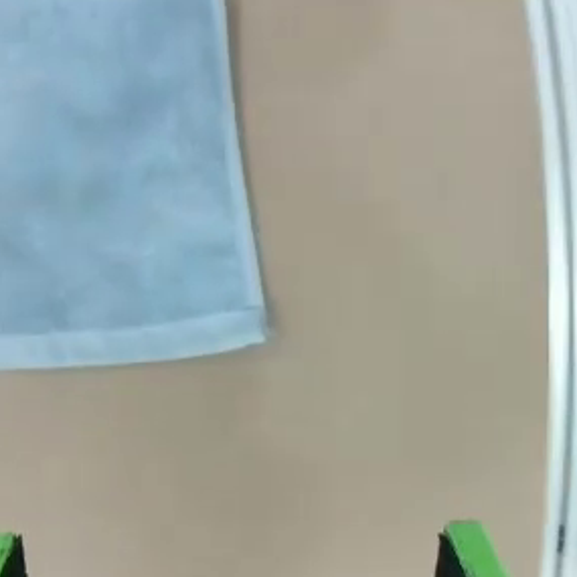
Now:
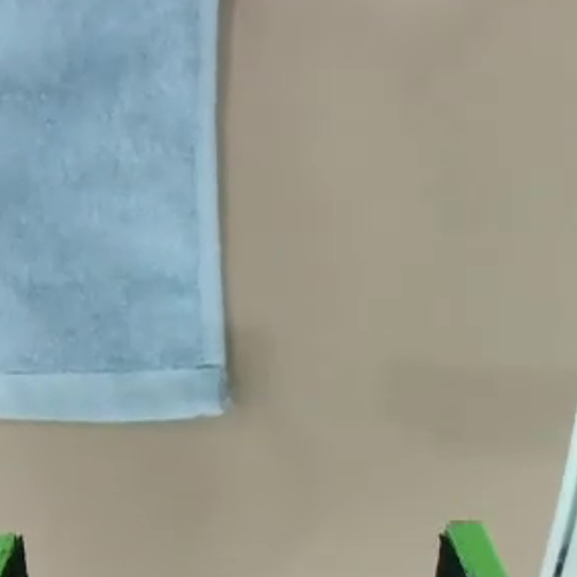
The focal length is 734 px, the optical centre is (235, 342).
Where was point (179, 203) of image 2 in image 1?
[216, 188]
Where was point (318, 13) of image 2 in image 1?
[301, 40]
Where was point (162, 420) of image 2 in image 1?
[219, 353]
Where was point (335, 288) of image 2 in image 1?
[338, 238]
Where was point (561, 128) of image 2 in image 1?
[497, 97]
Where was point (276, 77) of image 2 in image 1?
[276, 91]
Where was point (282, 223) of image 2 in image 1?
[293, 195]
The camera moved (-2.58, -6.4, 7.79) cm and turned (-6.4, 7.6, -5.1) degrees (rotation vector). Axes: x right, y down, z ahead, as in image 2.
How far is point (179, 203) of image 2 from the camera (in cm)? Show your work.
Match in image 1: (216, 188)
Lens distortion: small
With the camera's turn undone = (216, 188) rotated by (6.4, -7.6, 5.1) degrees = (134, 92)
Parallax in y = 92 - 203 = -111 px
Pixels from centre = 92 - 342 = -250 px
Depth = (focal length · move down - pixels from centre · move ahead) / parallax = (734 · (-6.4) - (-250) · 7.79) / (-111) = (-4697.6 - (-1947.5)) / (-111) = -2750.1 / (-111) = 24.8 cm
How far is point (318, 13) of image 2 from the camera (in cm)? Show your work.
Match in image 1: (301, 40)
Lens distortion: too large to triangulate
Depth by eye ≈ 23.4 cm
